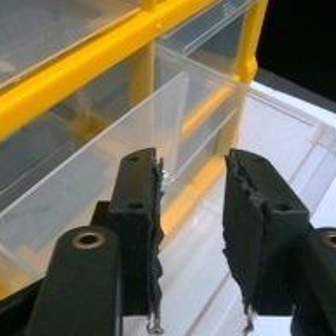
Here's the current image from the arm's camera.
Operator: Of the spot at <77, 159> and the spot at <112, 272>, which has the smaller depth?
Robot: the spot at <112, 272>
Operator: what's the real distance the spot at <255, 296> to the spot at <65, 211>
Robot: 3.6 inches
Operator: What is the distance between the camera and the spot at <19, 324>?
Robot: 2.6 inches
Operator: The spot at <164, 37> and the spot at <255, 296>: which is further from the camera?
Robot: the spot at <164, 37>
